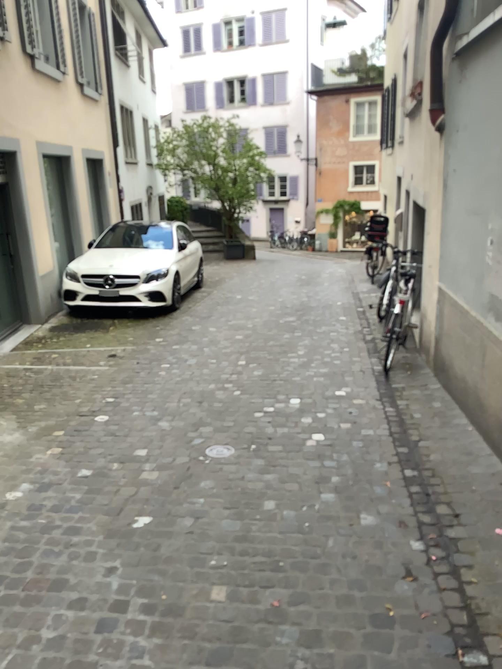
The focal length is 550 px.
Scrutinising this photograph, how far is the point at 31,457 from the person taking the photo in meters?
3.57

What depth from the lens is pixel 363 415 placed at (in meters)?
4.11

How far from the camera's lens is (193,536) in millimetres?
2646

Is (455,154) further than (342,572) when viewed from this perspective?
Yes

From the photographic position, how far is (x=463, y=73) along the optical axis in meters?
3.90

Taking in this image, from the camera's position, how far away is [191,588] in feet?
7.48

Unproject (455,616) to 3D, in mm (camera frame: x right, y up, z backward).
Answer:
(784, -1108, -2086)

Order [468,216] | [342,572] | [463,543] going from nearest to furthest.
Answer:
[342,572]
[463,543]
[468,216]

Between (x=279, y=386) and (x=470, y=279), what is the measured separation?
1.83 meters

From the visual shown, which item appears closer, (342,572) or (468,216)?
(342,572)

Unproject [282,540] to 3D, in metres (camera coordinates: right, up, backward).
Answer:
(0.15, -1.02, -2.59)

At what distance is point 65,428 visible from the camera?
4.03 metres

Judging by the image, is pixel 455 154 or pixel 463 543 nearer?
pixel 463 543

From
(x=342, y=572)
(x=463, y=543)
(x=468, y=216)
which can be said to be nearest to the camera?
(x=342, y=572)

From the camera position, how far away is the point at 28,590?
7.48 ft

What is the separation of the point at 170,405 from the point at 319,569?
235cm

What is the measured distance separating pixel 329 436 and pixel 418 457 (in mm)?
627

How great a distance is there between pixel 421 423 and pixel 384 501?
44.5 inches

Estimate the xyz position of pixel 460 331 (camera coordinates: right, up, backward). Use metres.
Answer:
(1.61, -0.04, -4.16)

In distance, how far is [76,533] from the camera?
106 inches

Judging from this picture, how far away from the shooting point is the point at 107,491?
10.1 ft

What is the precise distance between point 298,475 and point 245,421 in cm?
94

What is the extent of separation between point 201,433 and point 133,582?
159 cm
